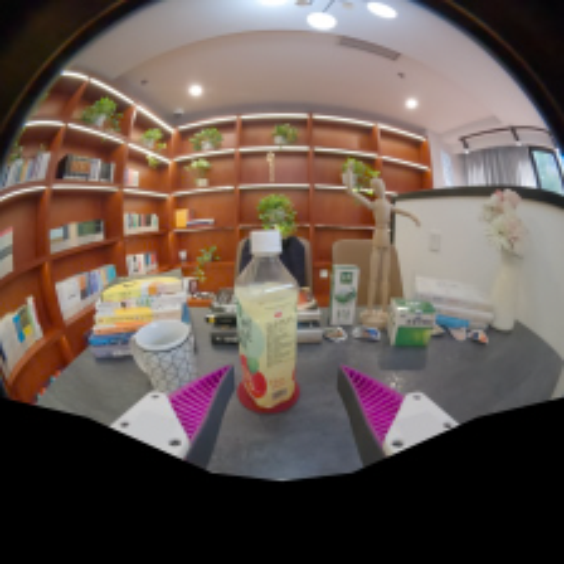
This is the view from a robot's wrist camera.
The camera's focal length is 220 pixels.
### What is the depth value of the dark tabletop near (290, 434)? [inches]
~8.2 inches.

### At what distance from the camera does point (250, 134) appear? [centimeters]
~209.2 centimeters.

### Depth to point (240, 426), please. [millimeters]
~218 millimeters.

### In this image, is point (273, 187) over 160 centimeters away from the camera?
Yes.

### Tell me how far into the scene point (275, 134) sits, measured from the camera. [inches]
~77.5 inches.

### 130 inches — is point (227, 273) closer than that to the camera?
Yes.

